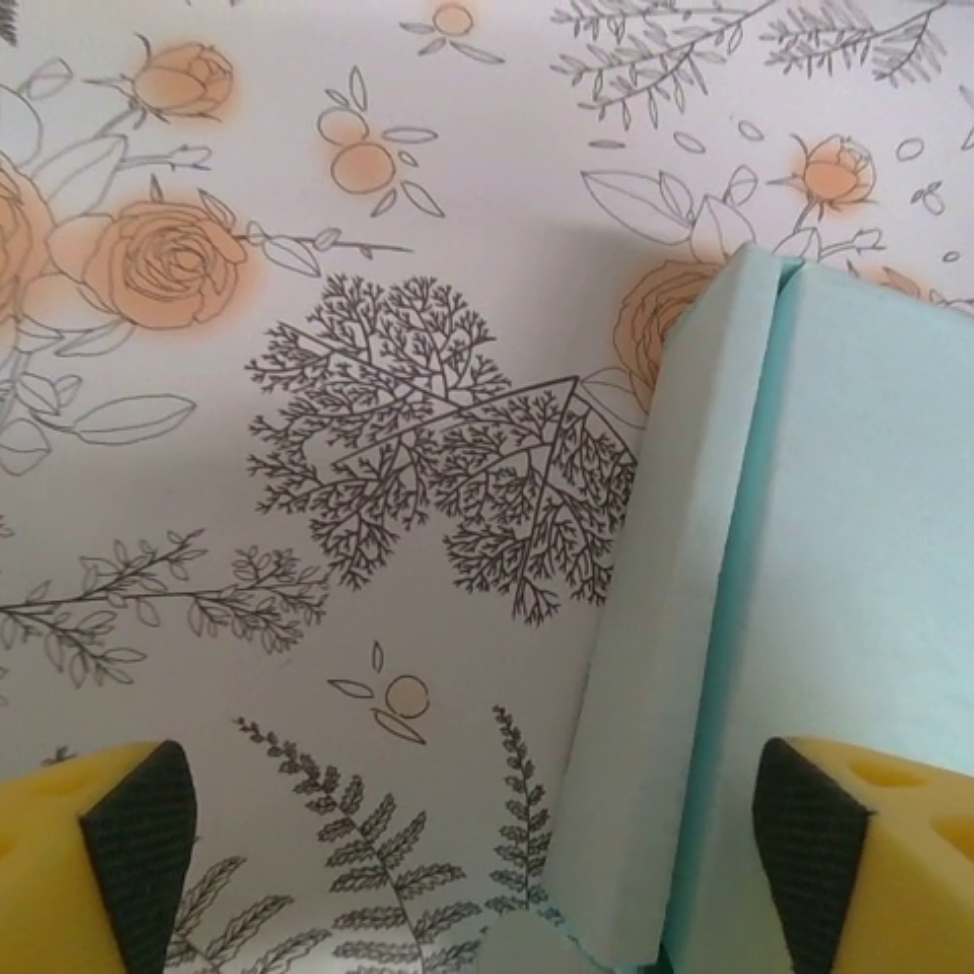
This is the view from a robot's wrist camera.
For the TCP to aim directly at the teal paper box at (938,609), the required in-plane correction is 2.5 in right and 0.4 in up.
Along the gripper's pointing direction, the teal paper box at (938,609) lies ahead of the fingertips by 0.8 in.
